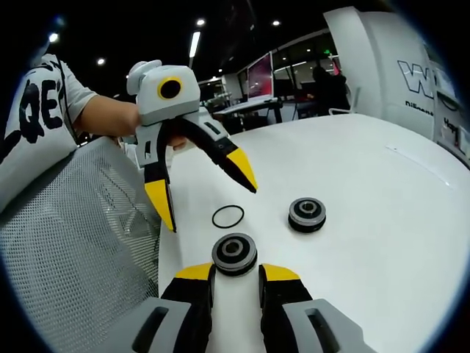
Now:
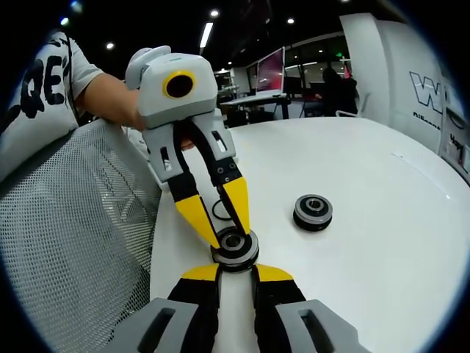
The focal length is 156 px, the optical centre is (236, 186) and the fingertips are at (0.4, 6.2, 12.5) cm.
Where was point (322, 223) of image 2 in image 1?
[316, 224]
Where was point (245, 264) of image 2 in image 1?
[245, 268]
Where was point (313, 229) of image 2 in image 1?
[308, 230]
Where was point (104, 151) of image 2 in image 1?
[105, 168]
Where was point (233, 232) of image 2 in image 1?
[232, 238]
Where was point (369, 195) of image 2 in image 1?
[364, 192]
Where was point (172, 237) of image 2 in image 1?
[176, 247]
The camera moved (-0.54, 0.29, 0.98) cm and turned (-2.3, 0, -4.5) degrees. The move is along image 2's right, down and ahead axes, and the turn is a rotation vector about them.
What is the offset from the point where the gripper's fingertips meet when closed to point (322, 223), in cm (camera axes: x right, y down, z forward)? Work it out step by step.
In image 1: (316, 224)
Lens distortion: too large to triangulate
Depth by eye: about 13.1 cm
Right of the camera: about 8.3 cm
Down from the camera: about 3.5 cm
Offset = (right, down, depth) - fingertips = (8.3, 3.5, 13.1) - (0.4, 6.2, 12.5) = (7.9, -2.7, 0.6) cm
Between the fingers? no
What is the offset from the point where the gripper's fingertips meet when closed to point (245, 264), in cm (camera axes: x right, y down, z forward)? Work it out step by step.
In image 1: (245, 268)
Lens distortion: small
With the camera's turn undone = (245, 268) rotated by (2.3, 0, 4.5) degrees = (239, 261)
Disparity in x = 239 - 245 = -6 px, too small to triangulate
Depth by eye: about 11.4 cm
Right of the camera: about 0.7 cm
Down from the camera: about 6.3 cm
Offset = (right, down, depth) - fingertips = (0.7, 6.3, 11.4) - (0.4, 6.2, 12.5) = (0.3, 0.1, -1.1) cm
Between the fingers? yes
